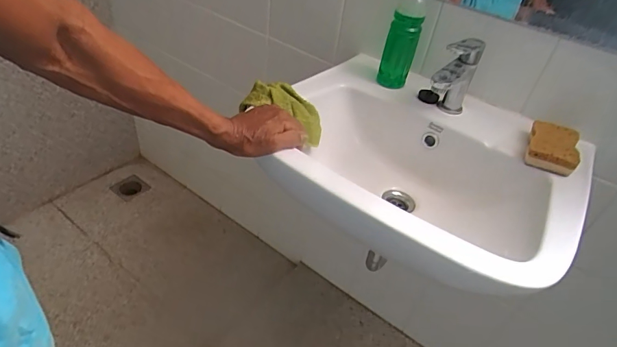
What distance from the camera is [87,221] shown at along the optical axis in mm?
1459

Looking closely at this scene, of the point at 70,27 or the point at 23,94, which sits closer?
the point at 70,27

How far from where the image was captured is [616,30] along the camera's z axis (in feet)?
1.870

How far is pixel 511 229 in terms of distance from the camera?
2.064 ft

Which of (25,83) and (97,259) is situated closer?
(25,83)

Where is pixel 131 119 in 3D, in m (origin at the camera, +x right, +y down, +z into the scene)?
(-0.710, -0.215, 1.589)

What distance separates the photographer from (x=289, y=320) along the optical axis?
129.5cm

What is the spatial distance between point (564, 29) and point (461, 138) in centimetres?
22.4

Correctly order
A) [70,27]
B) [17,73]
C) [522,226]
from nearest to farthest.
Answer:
[70,27] → [522,226] → [17,73]

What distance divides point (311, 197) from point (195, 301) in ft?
3.141

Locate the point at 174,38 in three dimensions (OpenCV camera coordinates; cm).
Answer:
(-42.2, -42.4, 124.9)

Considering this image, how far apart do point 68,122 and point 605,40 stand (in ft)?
4.996

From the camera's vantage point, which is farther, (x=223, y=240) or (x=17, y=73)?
(x=223, y=240)

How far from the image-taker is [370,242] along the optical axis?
1.772ft

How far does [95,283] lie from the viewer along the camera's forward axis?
1282 mm

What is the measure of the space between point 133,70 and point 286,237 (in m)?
1.209

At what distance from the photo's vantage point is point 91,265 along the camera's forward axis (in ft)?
4.363

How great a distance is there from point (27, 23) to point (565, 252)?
1.897 ft

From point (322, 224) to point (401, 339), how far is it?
46.6cm

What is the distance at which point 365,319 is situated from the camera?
1258 millimetres

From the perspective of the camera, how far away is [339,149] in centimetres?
77.6

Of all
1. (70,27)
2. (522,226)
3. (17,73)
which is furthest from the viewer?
(17,73)

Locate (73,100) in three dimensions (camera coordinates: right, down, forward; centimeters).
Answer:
(-80.5, -25.0, 135.6)
